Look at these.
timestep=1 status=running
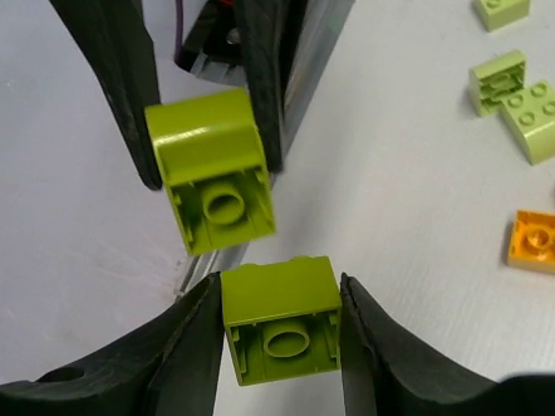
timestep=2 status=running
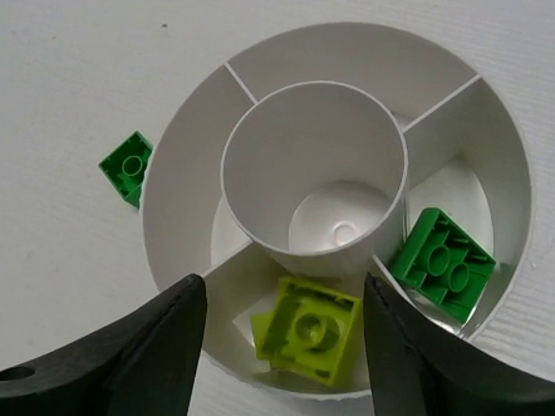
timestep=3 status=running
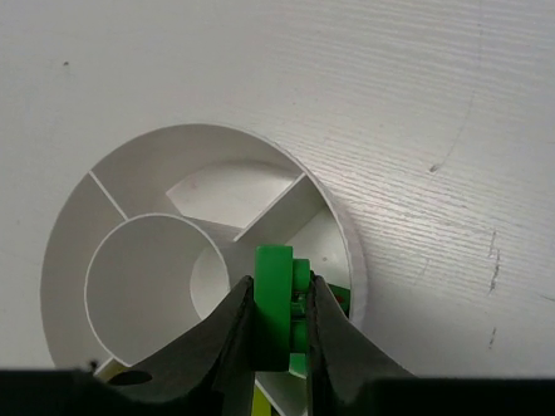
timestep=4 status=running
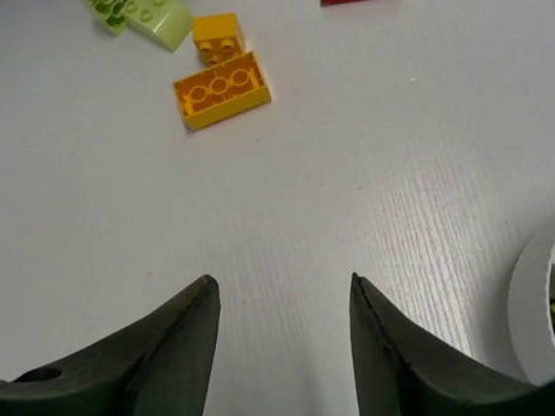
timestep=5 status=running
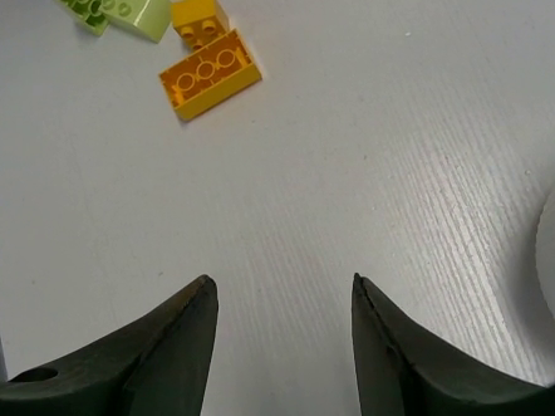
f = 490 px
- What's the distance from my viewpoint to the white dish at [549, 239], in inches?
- 8.9 in
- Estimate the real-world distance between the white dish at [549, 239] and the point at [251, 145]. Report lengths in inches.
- 7.8 in
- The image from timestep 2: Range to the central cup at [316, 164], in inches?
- 8.8 in
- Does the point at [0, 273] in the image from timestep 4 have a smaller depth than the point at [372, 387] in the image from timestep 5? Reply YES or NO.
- NO
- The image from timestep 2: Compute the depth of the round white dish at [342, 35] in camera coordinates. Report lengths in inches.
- 8.2 in
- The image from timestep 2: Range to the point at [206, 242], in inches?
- 9.9 in
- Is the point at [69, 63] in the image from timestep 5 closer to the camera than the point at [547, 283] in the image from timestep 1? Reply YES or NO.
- NO
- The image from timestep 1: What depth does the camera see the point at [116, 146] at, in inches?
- 19.2 in
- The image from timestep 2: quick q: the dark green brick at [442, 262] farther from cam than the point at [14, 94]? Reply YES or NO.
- NO
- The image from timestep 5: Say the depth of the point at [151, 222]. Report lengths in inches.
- 13.9 in
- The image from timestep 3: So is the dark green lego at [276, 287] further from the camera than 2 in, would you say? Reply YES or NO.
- YES
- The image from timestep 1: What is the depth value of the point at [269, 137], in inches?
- 6.1 in
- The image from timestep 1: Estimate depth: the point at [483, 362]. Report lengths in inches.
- 11.5 in
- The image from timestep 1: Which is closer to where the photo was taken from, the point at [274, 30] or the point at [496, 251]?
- the point at [274, 30]
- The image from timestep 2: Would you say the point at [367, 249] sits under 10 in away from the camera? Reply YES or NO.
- YES
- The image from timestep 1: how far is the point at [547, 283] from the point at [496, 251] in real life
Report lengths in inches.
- 1.4 in
